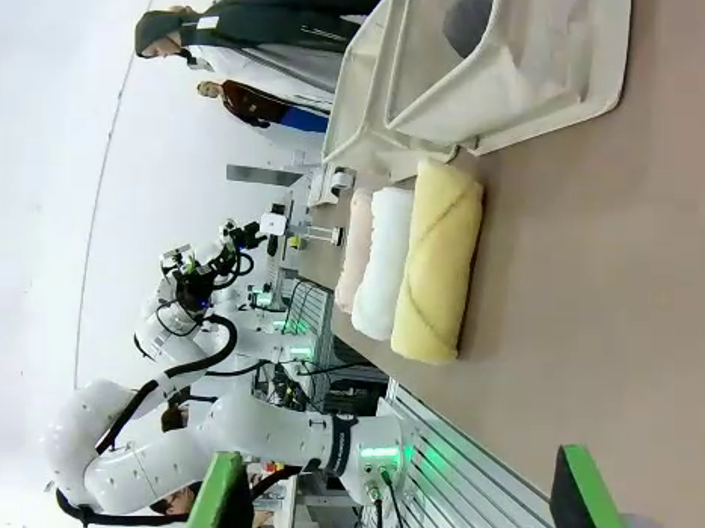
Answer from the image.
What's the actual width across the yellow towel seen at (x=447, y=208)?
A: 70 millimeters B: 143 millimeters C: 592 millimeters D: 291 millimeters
A
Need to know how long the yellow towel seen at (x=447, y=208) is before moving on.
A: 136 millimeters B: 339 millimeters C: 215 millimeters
C
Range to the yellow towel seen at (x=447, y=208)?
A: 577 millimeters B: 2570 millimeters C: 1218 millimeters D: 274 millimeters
A
